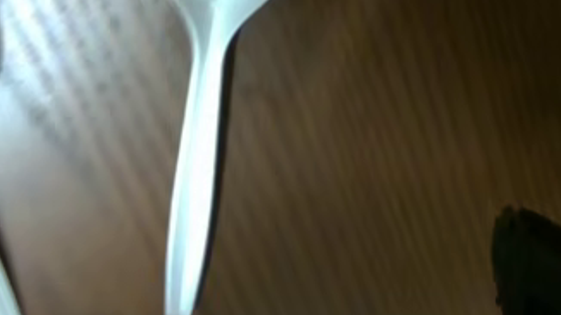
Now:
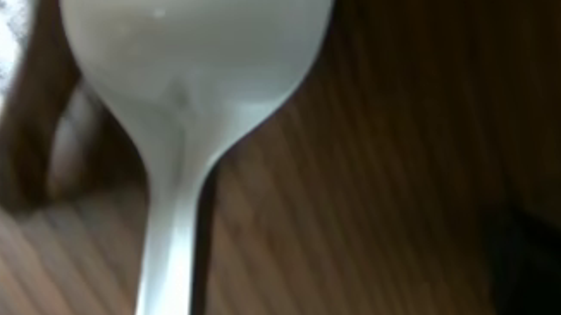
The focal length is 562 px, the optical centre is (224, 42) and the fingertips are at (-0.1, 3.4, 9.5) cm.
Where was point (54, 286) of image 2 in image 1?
[121, 143]
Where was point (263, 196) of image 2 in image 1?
[264, 67]
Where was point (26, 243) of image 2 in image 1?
[104, 108]
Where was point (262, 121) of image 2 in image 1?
[258, 9]
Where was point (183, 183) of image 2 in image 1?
[211, 56]
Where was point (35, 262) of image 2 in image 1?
[109, 123]
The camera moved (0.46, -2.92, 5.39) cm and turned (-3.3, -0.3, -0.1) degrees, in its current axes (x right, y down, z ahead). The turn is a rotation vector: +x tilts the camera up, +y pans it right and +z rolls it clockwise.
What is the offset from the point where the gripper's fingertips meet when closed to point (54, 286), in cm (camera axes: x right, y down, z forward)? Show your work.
In image 1: (121, 143)
Lens distortion: small
Corrected for the turn = (121, 143) rotated by (3.3, 0.3, 0.1) degrees = (125, 110)
Disparity in y = 110 - 286 = -176 px
Pixels from centre = 110 - 42 = 68 px
Depth = (focal length * move down - pixels from centre * move ahead) / disparity = (562 * (-2.92) - 68 * 5.39) / (-176) = (-1641.04 - 366.52) / (-176) = -2007.56 / (-176) = 11.4 cm
Right of the camera = (x - centre x) * depth / focal length = (54 - 224) * 11.4 / 562 = -3.4 cm
Down from the camera = (y - centre y) * depth / focal length = (286 - 42) * 11.4 / 562 = 4.9 cm
Offset = (right, down, depth) - fingertips = (-3.4, 4.9, 11.4) - (-0.1, 3.4, 9.5) = (-3.3, 1.5, 1.9) cm
Between the fingers? no
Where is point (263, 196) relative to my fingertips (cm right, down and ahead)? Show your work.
In image 1: (264, 67)
Lens distortion: small
Corrected for the turn = (264, 67) rotated by (3.3, 0.3, 0.1) degrees = (267, 35)
Disparity in y = 35 - 196 = -161 px
Pixels from centre = 35 - 42 = -7 px
Depth = (focal length * move down - pixels from centre * move ahead) / disparity = (562 * (-2.92) - (-7) * 5.39) / (-161) = (-1641.04 - (-37.73)) / (-161) = -1603.31 / (-161) = 10.0 cm
Right of the camera = (x - centre x) * depth / focal length = (263 - 224) * 10.0 / 562 = 0.7 cm
Down from the camera = (y - centre y) * depth / focal length = (196 - 42) * 10.0 / 562 = 2.7 cm
Offset = (right, down, depth) - fingertips = (0.7, 2.7, 10.0) - (-0.1, 3.4, 9.5) = (0.8, -0.7, 0.5) cm
Between the fingers? maybe
